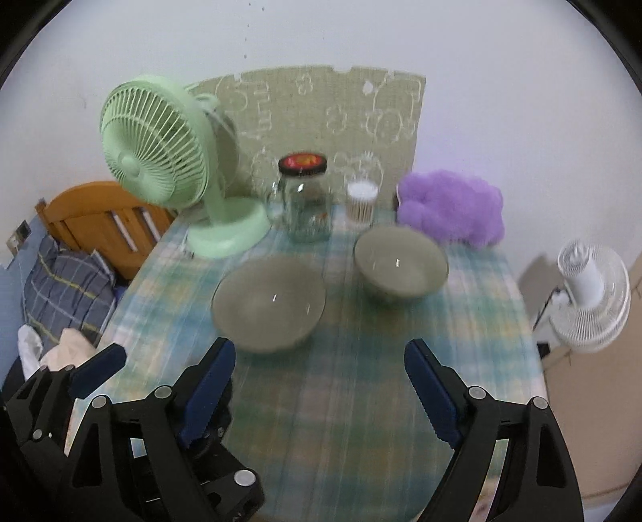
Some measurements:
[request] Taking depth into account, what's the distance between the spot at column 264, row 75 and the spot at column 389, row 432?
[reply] 55.0 cm
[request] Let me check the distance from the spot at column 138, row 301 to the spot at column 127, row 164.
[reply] 23.2 cm
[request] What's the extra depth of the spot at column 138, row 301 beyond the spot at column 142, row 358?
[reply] 6.6 cm
